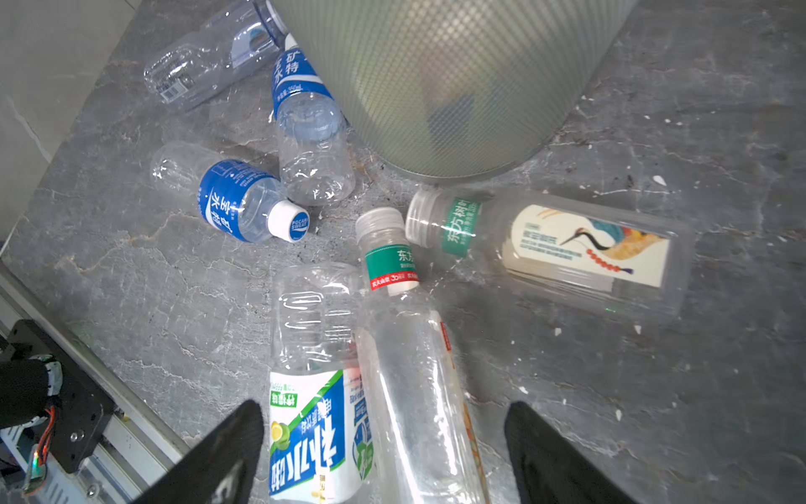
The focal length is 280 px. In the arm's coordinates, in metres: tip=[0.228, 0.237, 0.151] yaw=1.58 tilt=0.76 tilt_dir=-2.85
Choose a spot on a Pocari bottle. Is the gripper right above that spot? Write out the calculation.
Pocari bottle: pixel (244, 207)
Where the gripper would land: (418, 375)
Offset right in the image ≈ -0.140 m
Offset up in the image ≈ 0.120 m
Image right, in the arm's axes = (cos(yaw), sin(yaw)) = (cos(1.58), sin(1.58)) = (-0.009, 1.000)
Image up, in the arm's axes = (-sin(yaw), cos(yaw)) = (-1.000, -0.009)
Move = offset right · image right + offset up · image up = -0.140 · (-0.009, 1.000) + 0.120 · (-1.000, -0.009) = (-0.119, -0.141) m
New position = tip + move = (0.228, 0.237) + (-0.119, -0.141) = (0.109, 0.096) m
Distance to move = √((-0.119)² + (-0.141)²) = 0.185 m
Lined up (within 0.02 m)? 0.185 ≥ 0.02, so no
